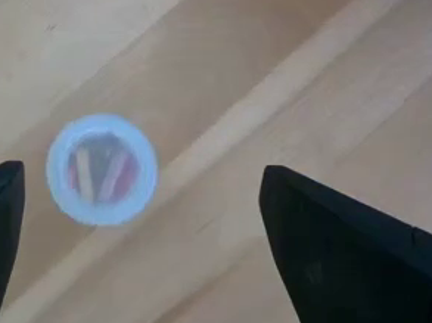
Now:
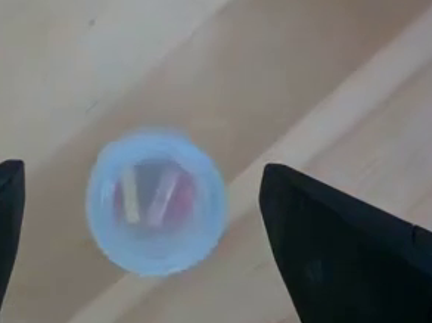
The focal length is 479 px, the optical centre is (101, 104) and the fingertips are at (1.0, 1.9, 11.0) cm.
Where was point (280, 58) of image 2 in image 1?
[211, 59]
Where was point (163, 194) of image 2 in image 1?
[112, 173]
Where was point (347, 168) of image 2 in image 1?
[265, 152]
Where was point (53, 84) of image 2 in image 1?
[19, 80]
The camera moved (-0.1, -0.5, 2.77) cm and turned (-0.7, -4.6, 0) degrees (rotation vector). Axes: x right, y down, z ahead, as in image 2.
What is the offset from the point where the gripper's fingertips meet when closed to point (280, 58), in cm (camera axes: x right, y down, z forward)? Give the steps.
In image 1: (211, 59)
Lens distortion: small, but the point shifts too little to triangulate reliably
Depth ≈ 16.6 cm
Right of the camera = (x - centre x) × depth / focal length = (280 - 101) × 16.6 / 479 = 6.2 cm
Down from the camera = (y - centre y) × depth / focal length = (58 - 104) × 16.6 / 479 = -1.6 cm
Offset = (right, down, depth) - fingertips = (6.2, -1.6, 16.6) - (1.0, 1.9, 11.0) = (5.2, -3.5, 5.6) cm
If I closed now, would that point be between the fingertips? no
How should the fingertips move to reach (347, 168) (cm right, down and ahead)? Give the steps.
In image 1: (265, 152)
Lens distortion: small
Without the rotation = (265, 152) rotated by (0.7, 4.6, 0) degrees = (309, 148)
Shift in x = 309 - 347 = -38 px
Pixels from centre = 309 - 101 = 208 px
Depth = (focal length × move right - pixels from centre × move ahead) / shift = (479 × (-0.1) - 208 × 2.77) / (-38) = (-47.9 - 576.16) / (-38) = -624.06 / (-38) = 16.4 cm
Right of the camera = (x - centre x) × depth / focal length = (347 - 101) × 16.4 / 479 = 8.4 cm
Down from the camera = (y - centre y) × depth / focal length = (168 - 104) × 16.4 / 479 = 2.2 cm
Offset = (right, down, depth) - fingertips = (8.4, 2.2, 16.4) - (1.0, 1.9, 11.0) = (7.4, 0.3, 5.4) cm
If I closed now, would that point be between the fingertips? no
